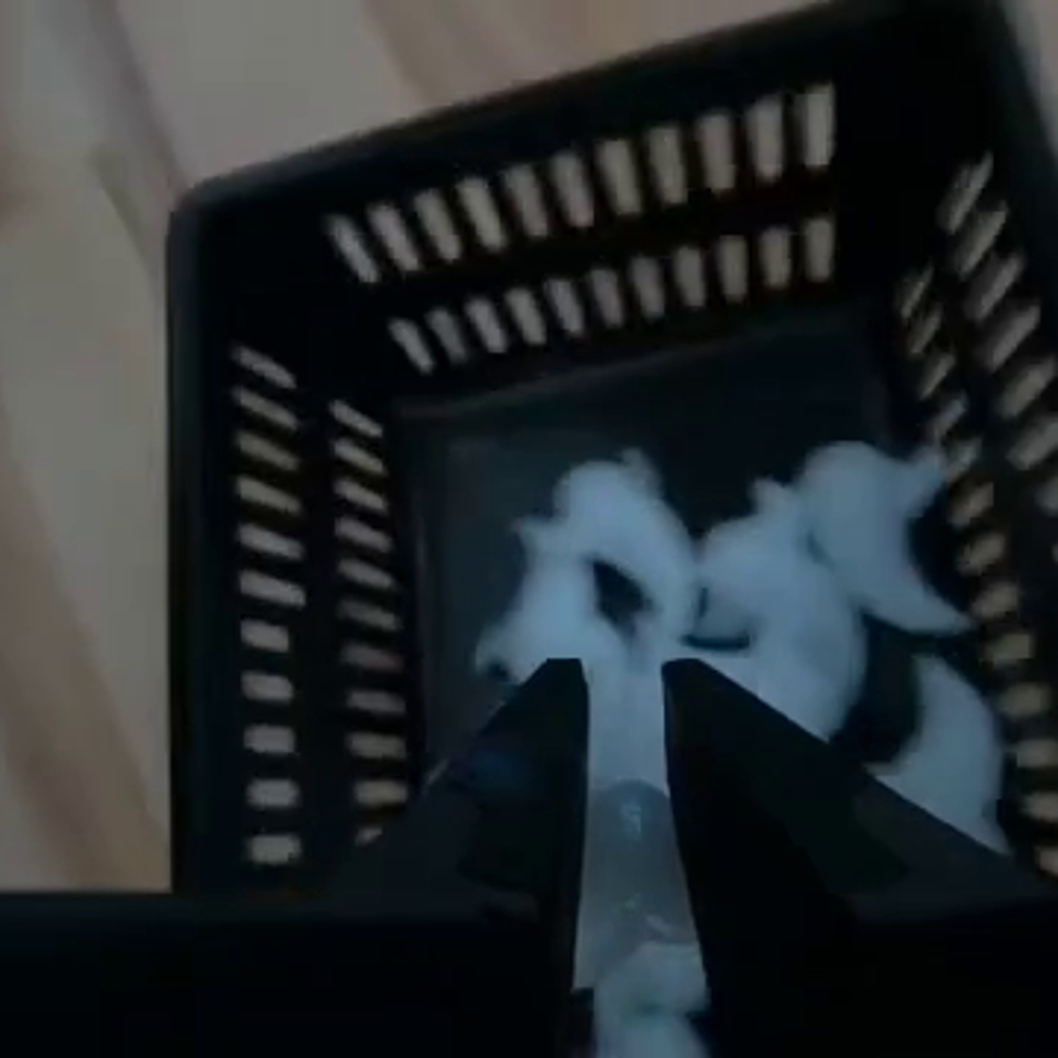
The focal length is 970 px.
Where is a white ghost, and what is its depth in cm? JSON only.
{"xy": [865, 489], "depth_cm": 14.4}
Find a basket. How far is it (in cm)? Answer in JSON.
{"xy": [715, 254], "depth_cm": 15.4}
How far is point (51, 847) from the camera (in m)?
0.177
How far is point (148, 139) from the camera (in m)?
0.219
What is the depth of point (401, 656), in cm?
15.7
